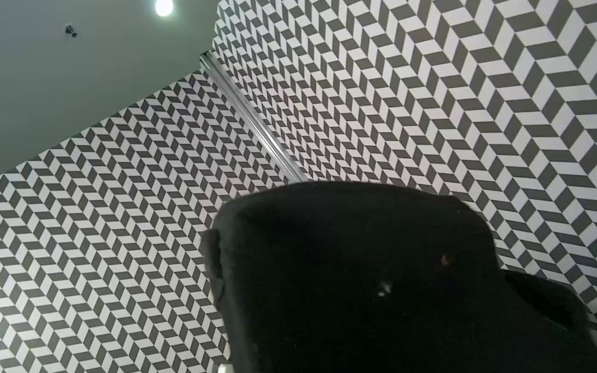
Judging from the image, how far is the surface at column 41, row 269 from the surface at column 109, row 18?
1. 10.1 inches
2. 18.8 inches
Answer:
2.
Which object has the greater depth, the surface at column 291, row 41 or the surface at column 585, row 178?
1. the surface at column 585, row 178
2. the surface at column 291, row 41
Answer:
2.
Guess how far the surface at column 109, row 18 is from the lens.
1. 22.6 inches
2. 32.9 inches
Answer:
1.
